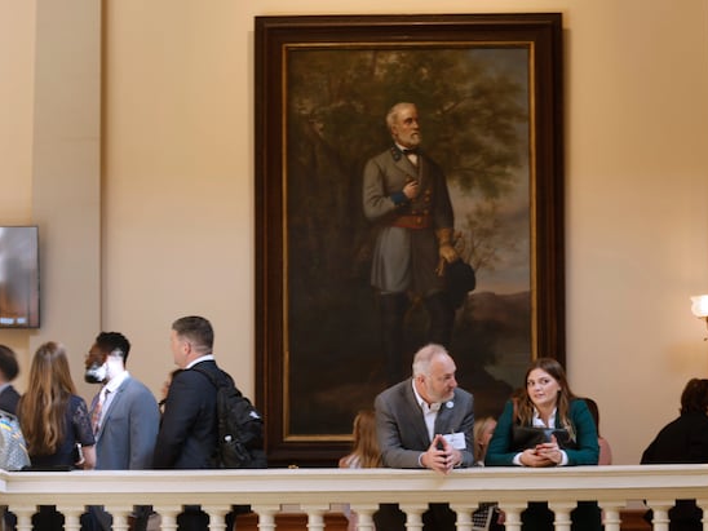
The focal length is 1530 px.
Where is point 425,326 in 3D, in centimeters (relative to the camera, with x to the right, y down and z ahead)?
(58, 49, 1240)

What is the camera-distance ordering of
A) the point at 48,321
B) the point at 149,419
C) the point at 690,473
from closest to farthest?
the point at 690,473, the point at 149,419, the point at 48,321

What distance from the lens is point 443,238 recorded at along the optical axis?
1242 centimetres

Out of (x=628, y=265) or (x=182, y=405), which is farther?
(x=628, y=265)

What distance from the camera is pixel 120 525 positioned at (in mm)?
7098

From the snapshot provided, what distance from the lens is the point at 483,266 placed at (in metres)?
12.4

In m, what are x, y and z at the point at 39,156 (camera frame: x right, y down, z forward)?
(-2.54, -0.88, 12.40)

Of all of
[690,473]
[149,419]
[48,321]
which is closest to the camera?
[690,473]

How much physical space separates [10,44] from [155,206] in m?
1.78

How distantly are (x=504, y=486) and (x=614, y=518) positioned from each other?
53cm

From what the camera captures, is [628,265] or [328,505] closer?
[328,505]

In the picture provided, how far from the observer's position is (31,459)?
768 centimetres

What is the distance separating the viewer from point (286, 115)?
1247 centimetres

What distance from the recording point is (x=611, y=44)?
41.2 ft

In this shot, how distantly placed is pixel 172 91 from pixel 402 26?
195cm

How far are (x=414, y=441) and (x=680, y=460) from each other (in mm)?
2670

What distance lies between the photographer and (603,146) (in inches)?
492

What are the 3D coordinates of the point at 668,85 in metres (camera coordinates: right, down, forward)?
(2.58, -1.47, 12.54)

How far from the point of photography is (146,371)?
1240cm

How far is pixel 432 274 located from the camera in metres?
12.4

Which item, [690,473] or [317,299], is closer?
[690,473]

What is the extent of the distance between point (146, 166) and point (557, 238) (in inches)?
133

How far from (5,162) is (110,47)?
1.27 m
